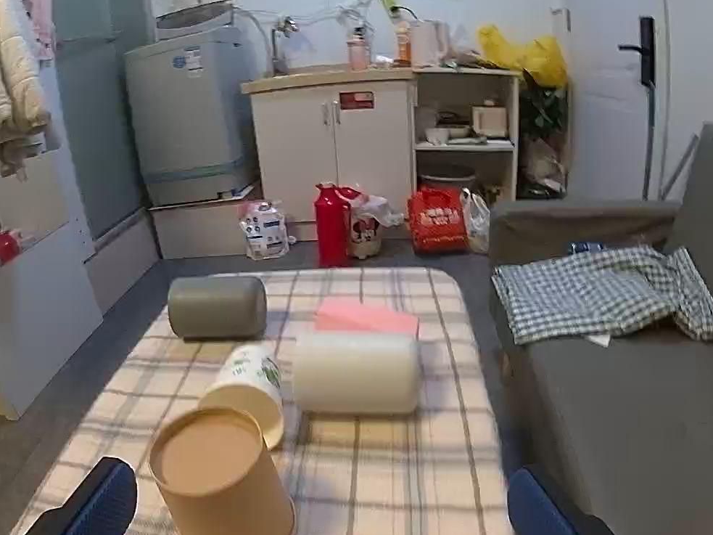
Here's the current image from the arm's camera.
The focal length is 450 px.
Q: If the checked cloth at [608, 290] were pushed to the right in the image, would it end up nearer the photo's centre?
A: no
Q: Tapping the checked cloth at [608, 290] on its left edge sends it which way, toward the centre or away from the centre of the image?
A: away from the centre
